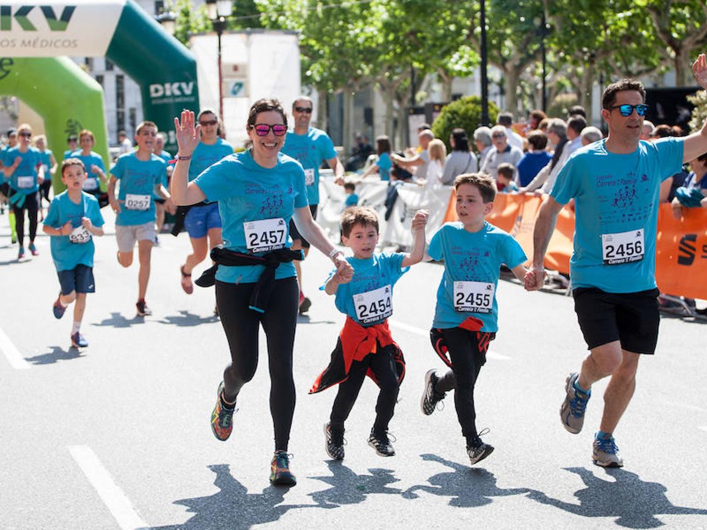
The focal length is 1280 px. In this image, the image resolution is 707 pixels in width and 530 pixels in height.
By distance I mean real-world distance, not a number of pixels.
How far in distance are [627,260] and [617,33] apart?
1457 inches

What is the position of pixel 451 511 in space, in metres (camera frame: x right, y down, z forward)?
(0.43, 1.07, 5.58)

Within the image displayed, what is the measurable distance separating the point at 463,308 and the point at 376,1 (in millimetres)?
42820

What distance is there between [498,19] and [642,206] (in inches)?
1478

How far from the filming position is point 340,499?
5.82 metres

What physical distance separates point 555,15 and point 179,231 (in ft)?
105

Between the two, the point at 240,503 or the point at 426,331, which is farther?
the point at 426,331

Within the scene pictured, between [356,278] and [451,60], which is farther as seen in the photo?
[451,60]

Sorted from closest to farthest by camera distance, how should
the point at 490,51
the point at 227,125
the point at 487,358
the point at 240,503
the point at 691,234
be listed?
the point at 240,503
the point at 487,358
the point at 691,234
the point at 227,125
the point at 490,51

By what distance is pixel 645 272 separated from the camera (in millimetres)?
6158

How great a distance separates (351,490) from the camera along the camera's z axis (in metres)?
5.98

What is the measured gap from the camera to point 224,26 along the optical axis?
104 feet

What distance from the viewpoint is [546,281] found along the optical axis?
14470 millimetres

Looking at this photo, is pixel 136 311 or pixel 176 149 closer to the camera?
pixel 136 311

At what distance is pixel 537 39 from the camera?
4143 cm

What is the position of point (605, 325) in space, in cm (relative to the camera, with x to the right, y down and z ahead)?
(120, 29, 609)

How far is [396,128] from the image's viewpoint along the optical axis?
260 ft

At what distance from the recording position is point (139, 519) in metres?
5.54

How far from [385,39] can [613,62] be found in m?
8.81

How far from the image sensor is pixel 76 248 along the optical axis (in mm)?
10459

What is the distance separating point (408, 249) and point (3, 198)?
1184 centimetres

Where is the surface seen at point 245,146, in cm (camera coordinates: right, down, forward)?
(-107, -117, 1264)

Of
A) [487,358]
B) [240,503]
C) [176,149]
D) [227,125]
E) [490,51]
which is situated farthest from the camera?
[490,51]
